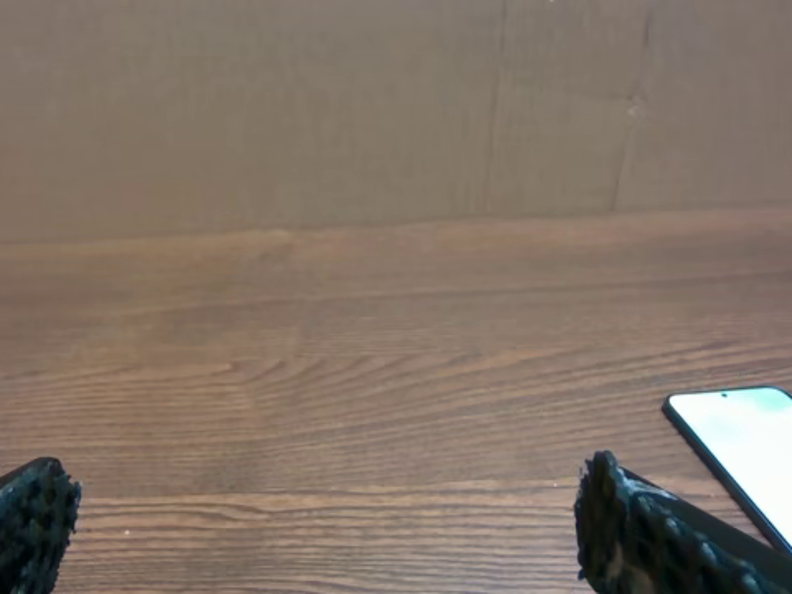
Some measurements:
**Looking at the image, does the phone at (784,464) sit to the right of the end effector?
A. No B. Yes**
B

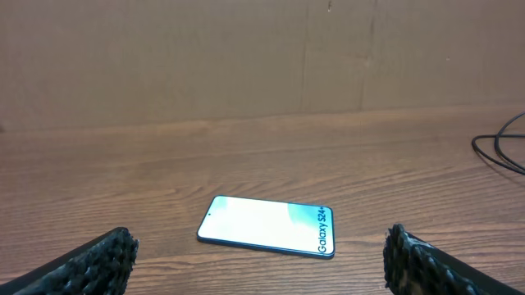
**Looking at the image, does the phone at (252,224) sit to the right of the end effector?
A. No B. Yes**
A

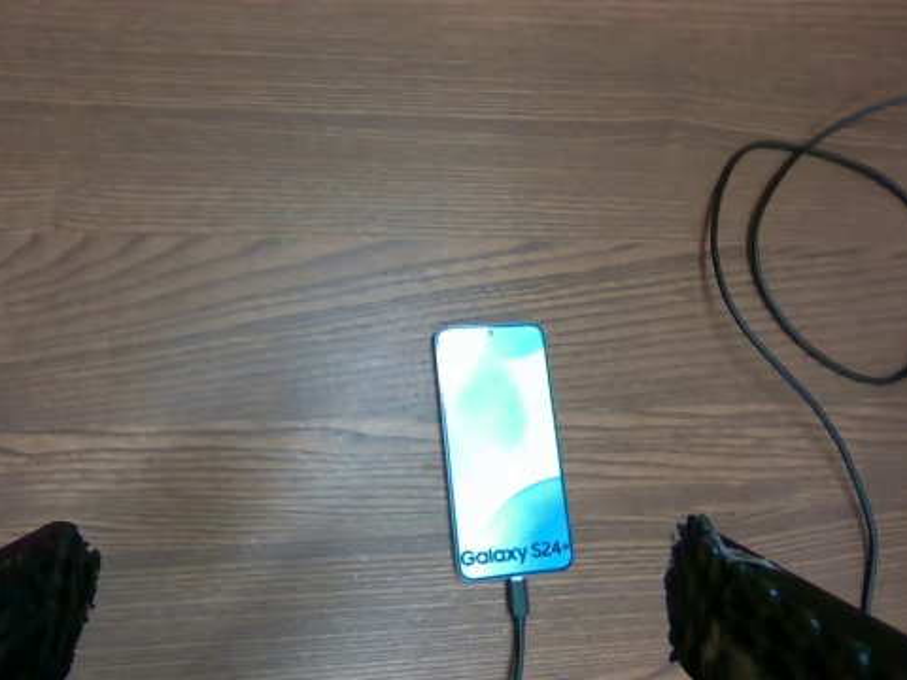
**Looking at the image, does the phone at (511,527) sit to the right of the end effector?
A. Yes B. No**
A

